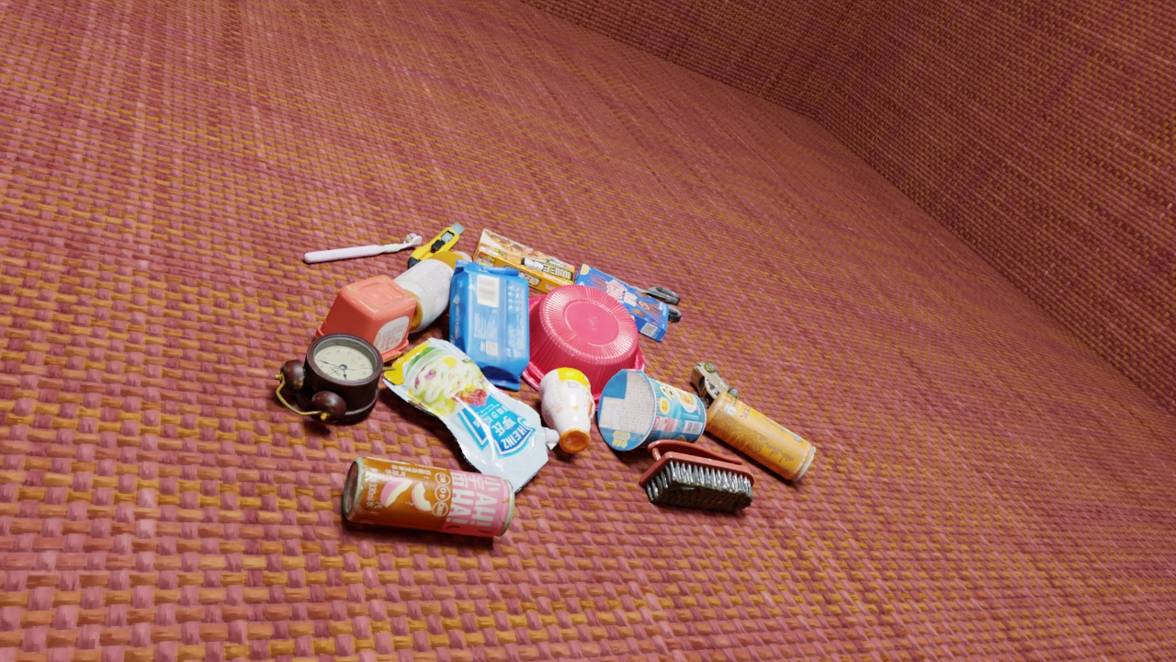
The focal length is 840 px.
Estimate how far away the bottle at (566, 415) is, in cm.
97.5
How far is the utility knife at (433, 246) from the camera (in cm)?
121.3
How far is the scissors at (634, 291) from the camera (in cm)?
139.3
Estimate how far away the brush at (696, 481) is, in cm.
99.4
